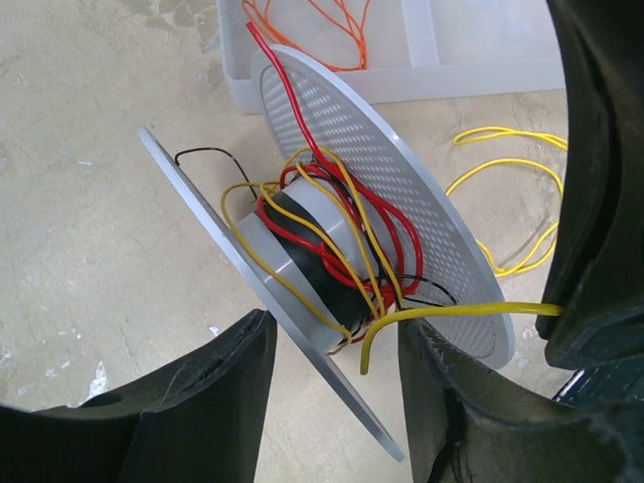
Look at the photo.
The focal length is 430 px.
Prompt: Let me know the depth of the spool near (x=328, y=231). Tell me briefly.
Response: Estimated at 0.188 meters.

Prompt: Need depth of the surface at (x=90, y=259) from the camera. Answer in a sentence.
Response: I'd say 0.318 meters.

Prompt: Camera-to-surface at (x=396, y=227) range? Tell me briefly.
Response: 0.183 meters.

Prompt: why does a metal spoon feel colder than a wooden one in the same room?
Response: Metal conducts heat away from your hand faster than wood does, so it feels colder at the same temperature.

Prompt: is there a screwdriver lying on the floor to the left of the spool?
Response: No, there's no screwdriver there, just bare floor with some pale marks.

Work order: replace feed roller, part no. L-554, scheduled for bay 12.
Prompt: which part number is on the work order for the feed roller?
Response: The part number is L-554.

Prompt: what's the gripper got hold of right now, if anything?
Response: It looks to be holding the end of a yellow wire.

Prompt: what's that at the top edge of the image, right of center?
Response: It's a pale plastic tray or bin with divided compartments.

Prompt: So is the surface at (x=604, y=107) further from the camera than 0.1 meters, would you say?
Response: nope

